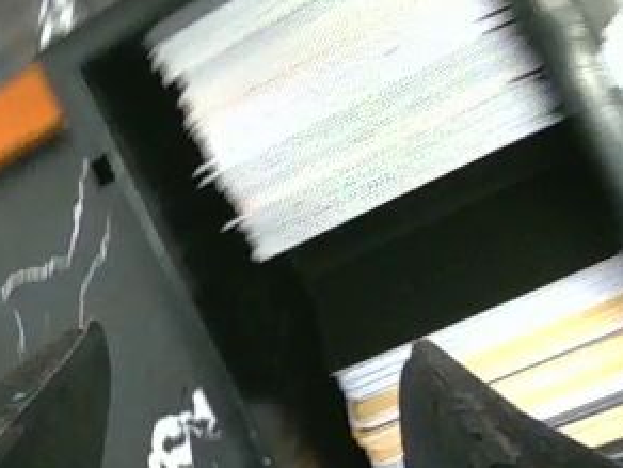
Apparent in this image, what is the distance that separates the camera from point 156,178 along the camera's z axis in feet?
0.768

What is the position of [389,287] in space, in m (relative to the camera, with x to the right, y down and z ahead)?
(0.021, 0.015, 0.259)

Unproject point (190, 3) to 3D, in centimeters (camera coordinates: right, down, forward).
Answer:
(-2.9, -5.5, 22.1)

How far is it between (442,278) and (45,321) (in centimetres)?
15.6

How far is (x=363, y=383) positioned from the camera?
257 mm

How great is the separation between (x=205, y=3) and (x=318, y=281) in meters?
0.089

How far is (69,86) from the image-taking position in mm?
227

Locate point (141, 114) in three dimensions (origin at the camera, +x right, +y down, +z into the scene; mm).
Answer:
(-43, -30, 233)

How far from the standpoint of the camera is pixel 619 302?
0.778ft

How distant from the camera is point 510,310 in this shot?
243mm

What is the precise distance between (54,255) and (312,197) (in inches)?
5.09

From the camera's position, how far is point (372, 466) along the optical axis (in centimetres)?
26.5

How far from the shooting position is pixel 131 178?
8.98 inches

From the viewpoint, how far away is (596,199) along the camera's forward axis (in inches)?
9.46

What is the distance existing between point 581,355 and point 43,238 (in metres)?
0.188

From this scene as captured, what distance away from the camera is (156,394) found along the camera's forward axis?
32.6 centimetres
